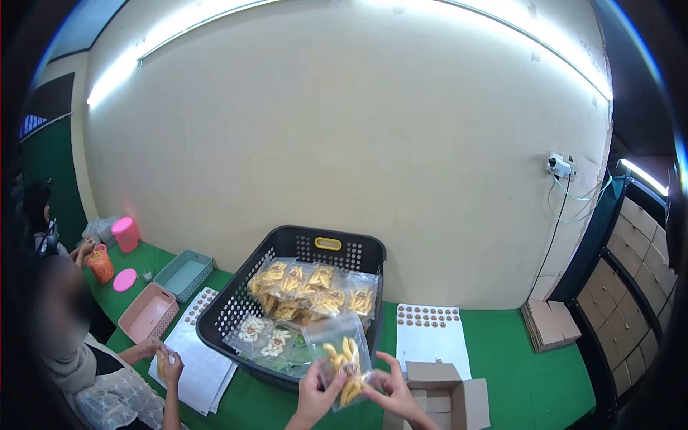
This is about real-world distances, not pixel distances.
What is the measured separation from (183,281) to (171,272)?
0.529 feet

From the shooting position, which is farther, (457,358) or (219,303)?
(457,358)

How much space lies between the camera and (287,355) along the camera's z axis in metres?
0.507

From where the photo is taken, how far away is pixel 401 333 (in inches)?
31.48

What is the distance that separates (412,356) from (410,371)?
15.2cm

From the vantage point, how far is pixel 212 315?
1.526 feet

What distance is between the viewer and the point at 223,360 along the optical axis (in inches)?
23.07

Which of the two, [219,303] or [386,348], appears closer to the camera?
[219,303]

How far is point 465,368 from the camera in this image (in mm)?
616

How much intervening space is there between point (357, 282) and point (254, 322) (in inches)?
14.08

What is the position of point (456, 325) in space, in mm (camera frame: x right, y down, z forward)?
(501, 490, 833)

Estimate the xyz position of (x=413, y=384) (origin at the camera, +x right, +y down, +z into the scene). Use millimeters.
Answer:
(207, 525, 524)

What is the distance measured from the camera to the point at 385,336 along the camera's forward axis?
78.1 centimetres

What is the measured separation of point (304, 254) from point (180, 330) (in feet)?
2.212

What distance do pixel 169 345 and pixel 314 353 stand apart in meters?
0.773

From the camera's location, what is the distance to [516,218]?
69.6cm

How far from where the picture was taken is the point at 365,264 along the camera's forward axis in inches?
32.35

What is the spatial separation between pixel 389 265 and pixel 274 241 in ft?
1.551

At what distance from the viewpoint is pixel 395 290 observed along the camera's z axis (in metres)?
0.937

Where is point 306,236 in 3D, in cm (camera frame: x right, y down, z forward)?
(-15.9, 7.2, 84.1)
